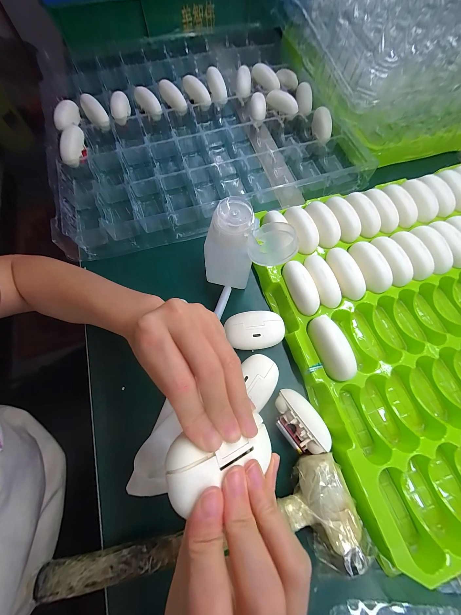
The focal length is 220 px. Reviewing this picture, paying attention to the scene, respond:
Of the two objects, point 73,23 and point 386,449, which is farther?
point 73,23

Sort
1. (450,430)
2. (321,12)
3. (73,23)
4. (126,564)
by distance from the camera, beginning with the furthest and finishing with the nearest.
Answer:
(73,23) > (321,12) > (450,430) > (126,564)

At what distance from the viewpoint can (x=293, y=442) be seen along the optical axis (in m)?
0.215

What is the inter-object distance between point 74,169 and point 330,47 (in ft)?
1.289

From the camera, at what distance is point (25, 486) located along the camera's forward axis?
21.6 cm

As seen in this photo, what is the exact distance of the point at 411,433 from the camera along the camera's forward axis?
0.215 meters

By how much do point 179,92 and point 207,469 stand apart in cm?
52.2

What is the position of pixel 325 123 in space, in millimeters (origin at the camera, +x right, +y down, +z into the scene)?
(152, -296, 352)

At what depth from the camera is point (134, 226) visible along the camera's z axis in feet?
0.942

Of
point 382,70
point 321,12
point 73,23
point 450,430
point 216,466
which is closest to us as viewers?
point 216,466

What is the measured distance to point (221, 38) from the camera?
1.573 feet

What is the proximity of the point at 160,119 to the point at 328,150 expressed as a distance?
29.0cm

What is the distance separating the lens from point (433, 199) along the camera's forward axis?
0.303 metres

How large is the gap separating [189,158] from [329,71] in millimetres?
228

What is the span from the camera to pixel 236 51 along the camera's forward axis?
446 mm

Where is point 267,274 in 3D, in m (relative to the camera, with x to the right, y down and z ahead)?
(0.044, -0.040, 0.267)

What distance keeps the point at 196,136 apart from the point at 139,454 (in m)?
0.434

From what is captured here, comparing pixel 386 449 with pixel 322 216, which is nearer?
pixel 386 449

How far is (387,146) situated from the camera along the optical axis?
1.144 ft

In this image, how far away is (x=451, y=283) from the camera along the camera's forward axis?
283mm

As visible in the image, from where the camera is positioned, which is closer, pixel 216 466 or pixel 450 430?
pixel 216 466

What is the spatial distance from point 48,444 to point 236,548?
13.07 inches

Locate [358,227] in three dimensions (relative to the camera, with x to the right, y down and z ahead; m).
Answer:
(0.164, -0.102, 0.280)
